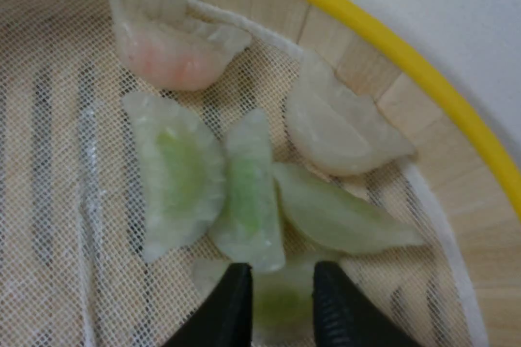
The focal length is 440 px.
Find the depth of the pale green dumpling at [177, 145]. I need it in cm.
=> roughly 14.0 cm
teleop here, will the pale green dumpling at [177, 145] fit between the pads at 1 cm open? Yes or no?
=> no
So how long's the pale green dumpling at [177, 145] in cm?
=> roughly 4.8 cm
